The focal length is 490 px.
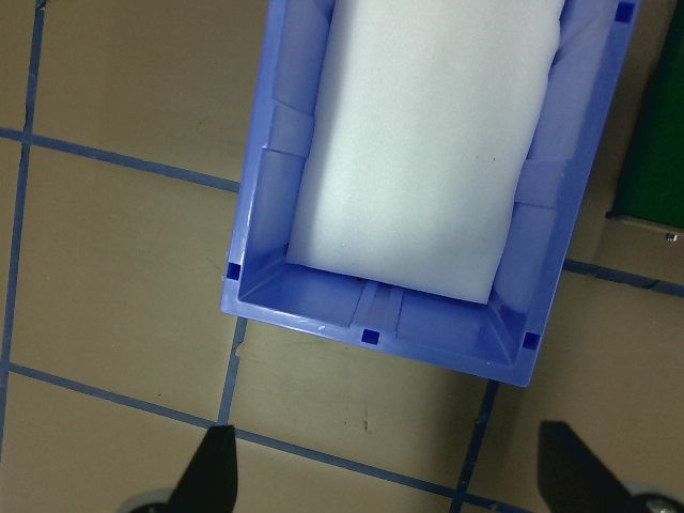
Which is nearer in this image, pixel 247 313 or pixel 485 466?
pixel 247 313

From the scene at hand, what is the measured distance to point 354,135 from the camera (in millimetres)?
398

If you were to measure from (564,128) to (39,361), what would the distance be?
533 mm

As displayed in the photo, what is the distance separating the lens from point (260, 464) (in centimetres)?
49.3

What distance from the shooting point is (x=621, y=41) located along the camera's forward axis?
0.269 metres

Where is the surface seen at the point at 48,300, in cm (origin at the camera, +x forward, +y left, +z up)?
(49.8, 30.0, -4.4)

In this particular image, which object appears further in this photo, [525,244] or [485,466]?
[485,466]

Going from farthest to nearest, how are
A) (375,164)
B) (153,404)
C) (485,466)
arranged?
(153,404), (485,466), (375,164)

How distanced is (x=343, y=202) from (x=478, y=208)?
109mm

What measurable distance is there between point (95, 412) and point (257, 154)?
366 mm

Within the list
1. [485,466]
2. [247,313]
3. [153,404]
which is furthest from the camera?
[153,404]

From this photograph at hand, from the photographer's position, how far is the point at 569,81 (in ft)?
1.064

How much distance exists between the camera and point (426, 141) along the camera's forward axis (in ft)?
1.287

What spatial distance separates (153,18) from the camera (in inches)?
17.17

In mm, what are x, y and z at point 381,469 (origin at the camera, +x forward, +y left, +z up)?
(474, -33, -204)

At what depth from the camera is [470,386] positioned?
448mm

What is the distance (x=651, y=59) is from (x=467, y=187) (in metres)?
0.173

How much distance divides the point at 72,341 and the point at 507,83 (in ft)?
1.551

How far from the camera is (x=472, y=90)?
0.381m

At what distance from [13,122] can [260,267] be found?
31.4 cm

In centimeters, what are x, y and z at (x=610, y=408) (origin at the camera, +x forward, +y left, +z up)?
(43.4, -23.2, -13.4)

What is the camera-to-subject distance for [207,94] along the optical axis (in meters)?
0.440

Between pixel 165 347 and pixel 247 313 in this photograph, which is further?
pixel 165 347
